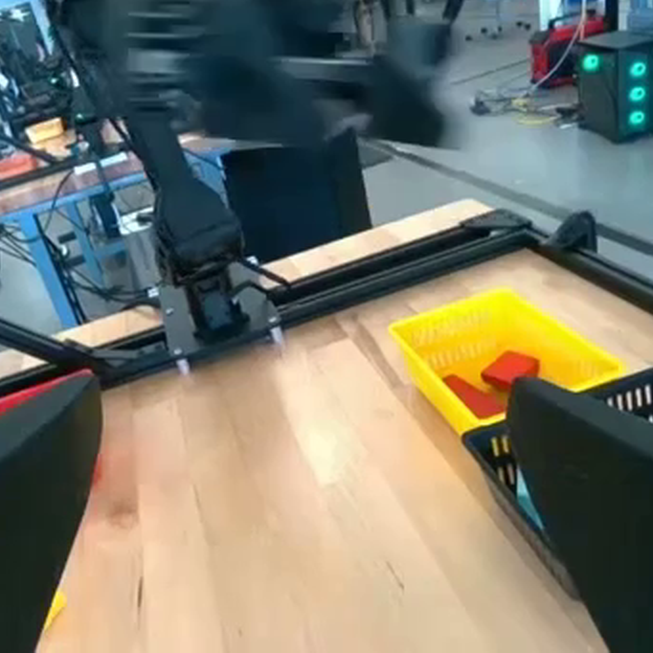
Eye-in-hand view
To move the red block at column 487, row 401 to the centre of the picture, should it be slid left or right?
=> Left.
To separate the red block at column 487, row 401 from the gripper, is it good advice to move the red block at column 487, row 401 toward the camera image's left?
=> No.
